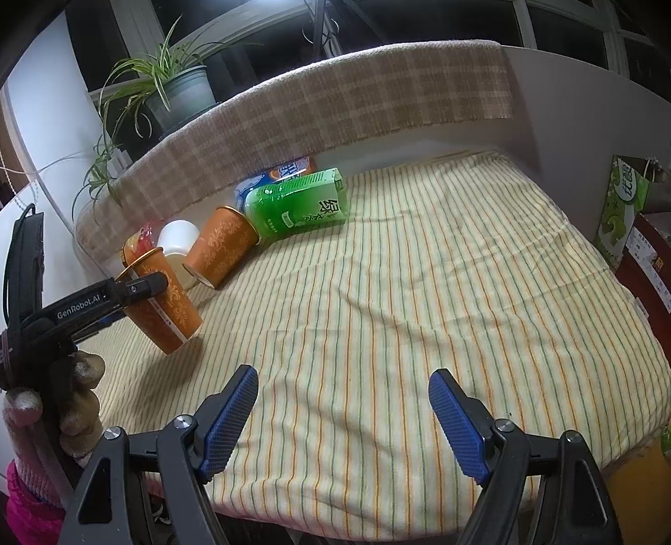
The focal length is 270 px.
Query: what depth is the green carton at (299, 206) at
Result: 11.7 in
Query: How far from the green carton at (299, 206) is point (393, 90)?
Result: 8.3 in
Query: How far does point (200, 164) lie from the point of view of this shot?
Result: 14.6 in
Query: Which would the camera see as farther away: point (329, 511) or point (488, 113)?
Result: Point (488, 113)
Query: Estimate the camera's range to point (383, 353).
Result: 6.9 in
